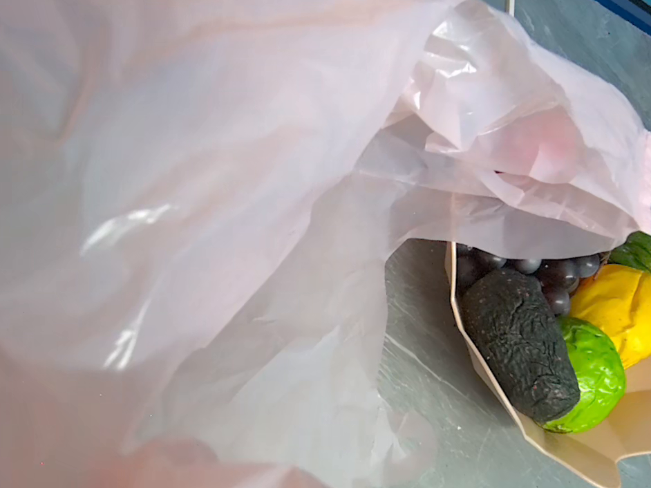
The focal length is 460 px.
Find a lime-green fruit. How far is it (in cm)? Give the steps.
Pixel: (594, 356)
Endpoints: (581, 431), (596, 326)
Apparent size = √((596 - 581)² + (431 - 326)²) = 106 px
True size ≈ 6.5 cm
Distance = focal length × true size / apparent size = 460 × 6.5 / 106 = 28.2 cm
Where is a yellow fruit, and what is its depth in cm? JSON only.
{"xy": [622, 301], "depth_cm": 33.6}
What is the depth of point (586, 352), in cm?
29.4
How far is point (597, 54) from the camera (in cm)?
57.7
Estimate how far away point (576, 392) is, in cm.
26.7
